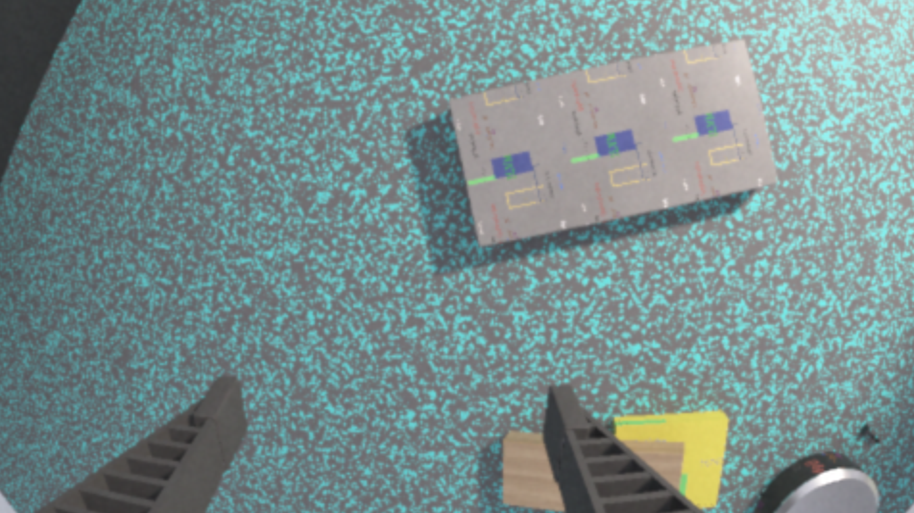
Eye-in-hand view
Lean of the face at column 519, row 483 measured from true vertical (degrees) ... 77
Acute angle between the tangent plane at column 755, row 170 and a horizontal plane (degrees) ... 0
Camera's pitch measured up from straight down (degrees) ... 12
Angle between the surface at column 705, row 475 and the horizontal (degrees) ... 0
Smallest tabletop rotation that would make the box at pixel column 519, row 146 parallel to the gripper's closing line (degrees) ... 13
